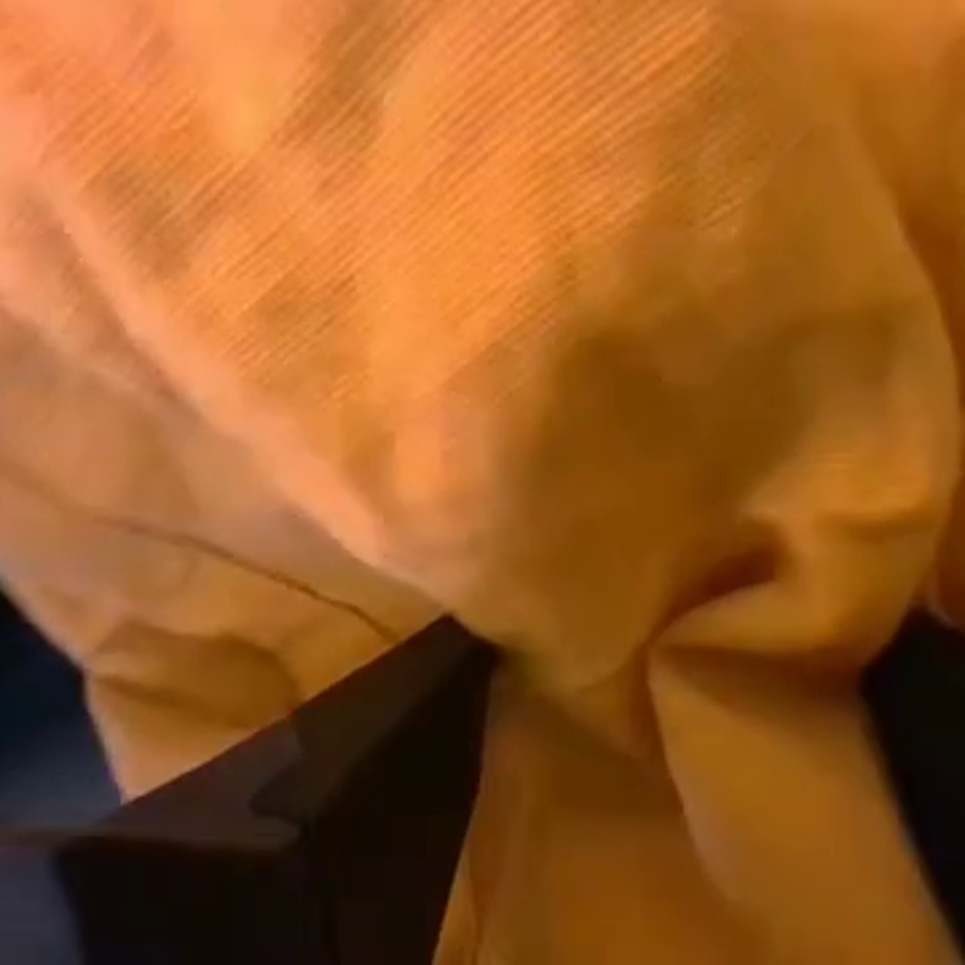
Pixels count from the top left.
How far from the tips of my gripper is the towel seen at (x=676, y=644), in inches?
About 0.7 inches.
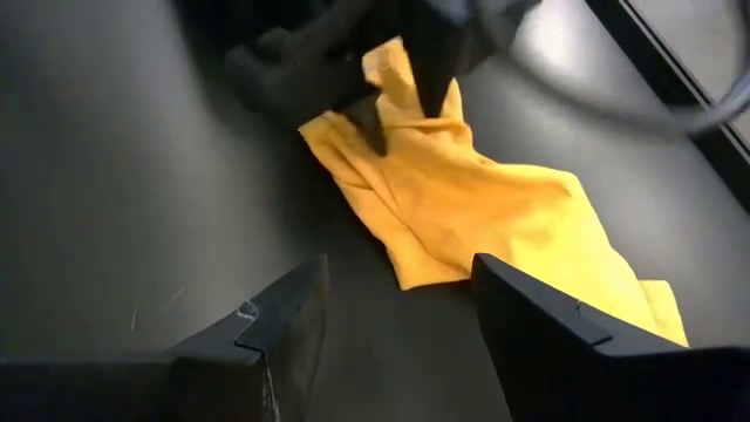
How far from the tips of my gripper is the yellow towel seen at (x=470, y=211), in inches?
About 6.8 inches.
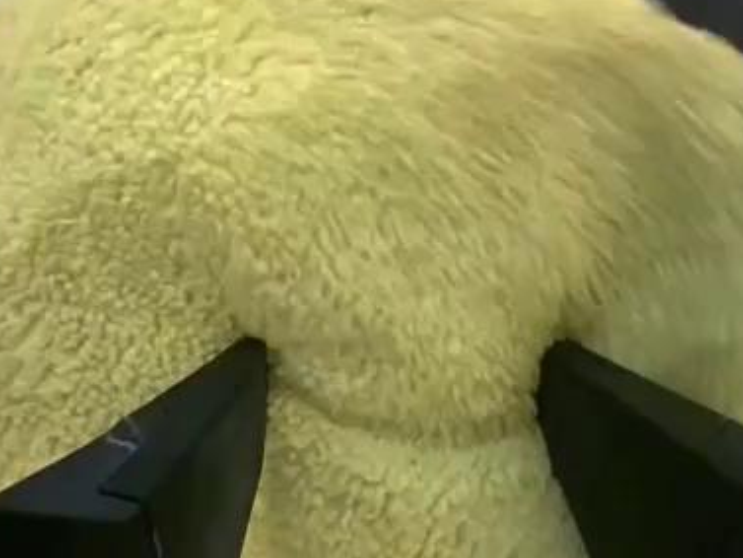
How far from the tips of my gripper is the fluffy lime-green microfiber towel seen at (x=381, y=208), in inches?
About 1.2 inches.
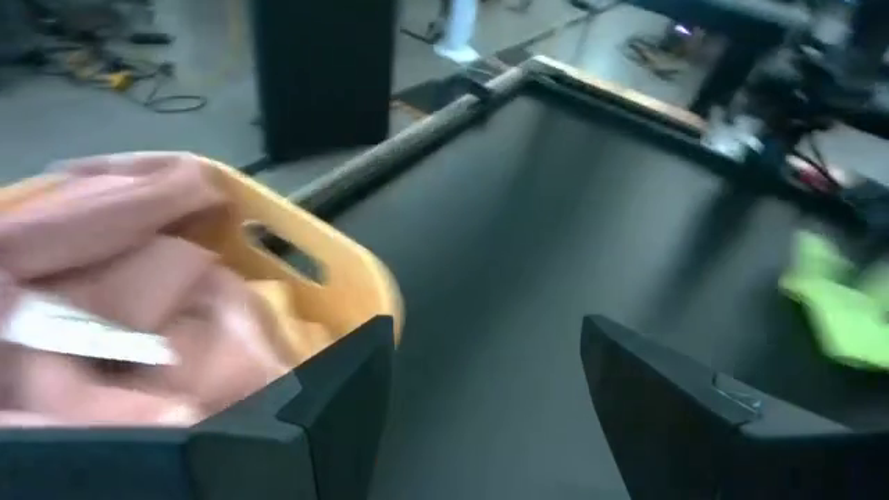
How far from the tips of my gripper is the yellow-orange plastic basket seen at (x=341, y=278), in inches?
About 5.3 inches.
